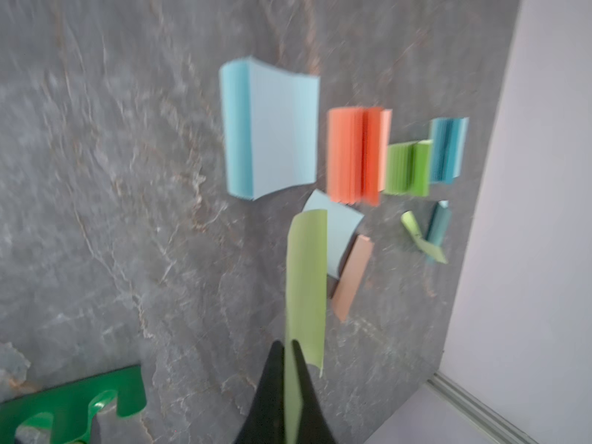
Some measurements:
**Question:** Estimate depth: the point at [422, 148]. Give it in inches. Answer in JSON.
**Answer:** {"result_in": 11.2}

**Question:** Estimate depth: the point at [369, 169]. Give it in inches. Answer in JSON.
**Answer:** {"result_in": 9.0}

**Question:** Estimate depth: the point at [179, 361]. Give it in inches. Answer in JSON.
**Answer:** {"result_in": 7.7}

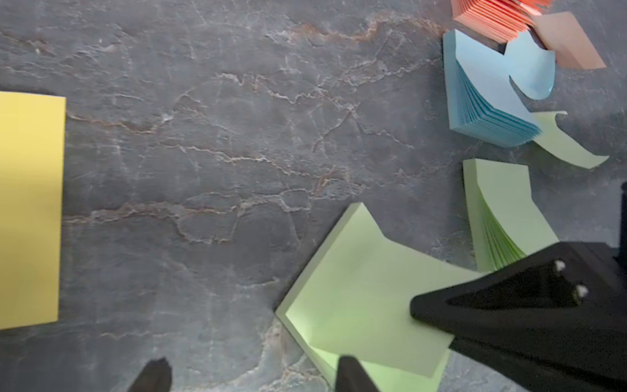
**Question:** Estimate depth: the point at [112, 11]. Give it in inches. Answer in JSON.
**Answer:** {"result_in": 6.2}

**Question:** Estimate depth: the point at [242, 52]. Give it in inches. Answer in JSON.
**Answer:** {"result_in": 7.9}

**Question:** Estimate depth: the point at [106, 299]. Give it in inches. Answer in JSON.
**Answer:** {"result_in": 5.7}

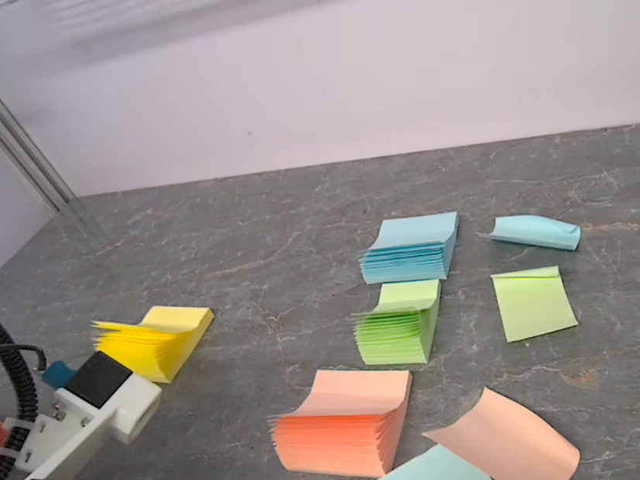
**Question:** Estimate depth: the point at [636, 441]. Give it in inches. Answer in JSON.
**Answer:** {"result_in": 10.7}

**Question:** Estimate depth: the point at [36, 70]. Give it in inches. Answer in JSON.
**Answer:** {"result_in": 33.1}

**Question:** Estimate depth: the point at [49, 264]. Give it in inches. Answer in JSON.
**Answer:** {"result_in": 30.0}

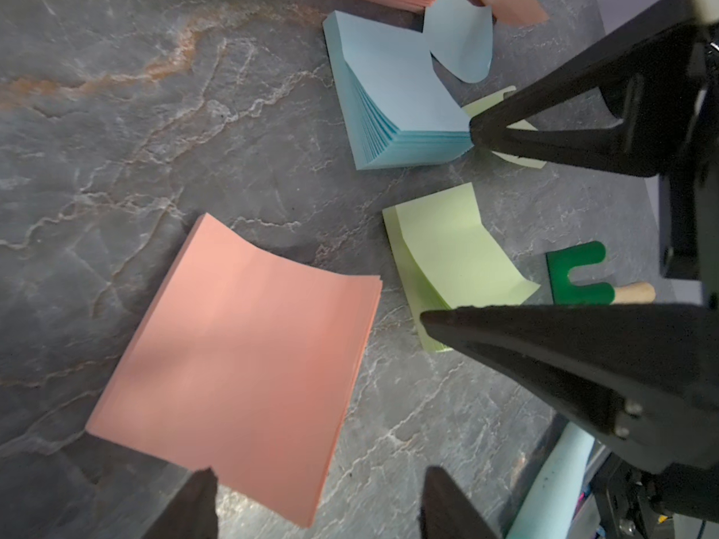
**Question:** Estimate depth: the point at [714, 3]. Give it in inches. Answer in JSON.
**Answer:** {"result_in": 2.8}

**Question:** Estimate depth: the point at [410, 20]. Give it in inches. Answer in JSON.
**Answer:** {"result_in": 10.2}

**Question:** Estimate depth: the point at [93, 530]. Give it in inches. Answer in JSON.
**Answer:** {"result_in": 4.2}

